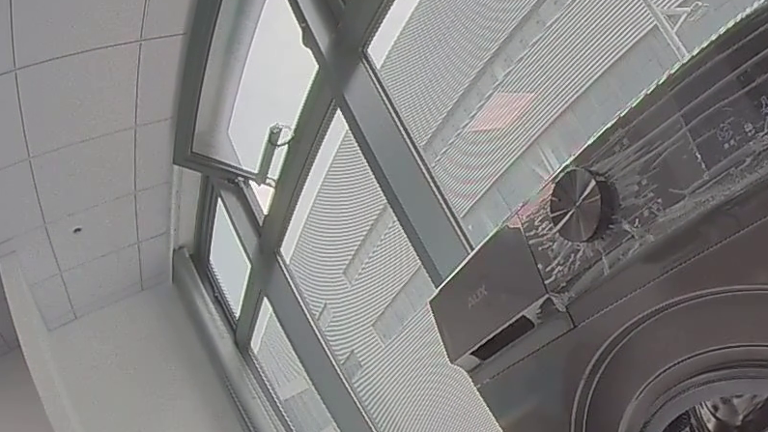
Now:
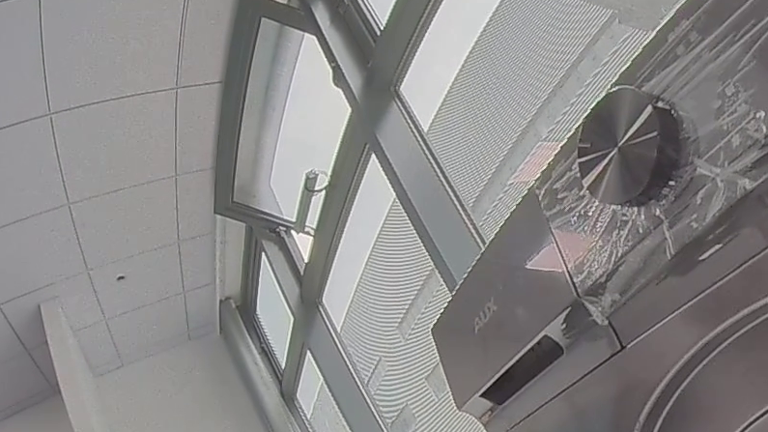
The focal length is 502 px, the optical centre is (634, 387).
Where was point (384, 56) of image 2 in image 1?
[354, 18]
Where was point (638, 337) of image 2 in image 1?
[585, 320]
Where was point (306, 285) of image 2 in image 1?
[265, 235]
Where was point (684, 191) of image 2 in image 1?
[615, 238]
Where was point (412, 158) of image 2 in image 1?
[374, 111]
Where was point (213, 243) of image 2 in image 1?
[169, 192]
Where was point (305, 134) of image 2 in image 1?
[270, 88]
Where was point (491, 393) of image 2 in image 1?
[479, 352]
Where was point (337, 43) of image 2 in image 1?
[306, 1]
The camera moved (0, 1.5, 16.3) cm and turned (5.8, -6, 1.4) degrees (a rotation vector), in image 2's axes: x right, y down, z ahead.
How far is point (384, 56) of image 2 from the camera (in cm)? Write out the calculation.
In image 1: (354, 18)
Lens distortion: too large to triangulate
Estimated depth ~ 142.0 cm
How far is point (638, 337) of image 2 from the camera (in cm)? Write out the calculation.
In image 1: (585, 320)
Lens distortion: small
Without the rotation = (585, 320) rotated by (-5.8, 6, -1.4) degrees = (637, 372)
Parallax in y = 372 - 337 = 35 px
Pixels from centre = 372 - 387 = -15 px
Depth = (focal length * move down - pixels from centre * move ahead) / parallax = (502 * 1.5 - (-15) * 16.3) / 35 = (753 - (-244.5)) / 35 = 997.5 / 35 = 28.5 cm
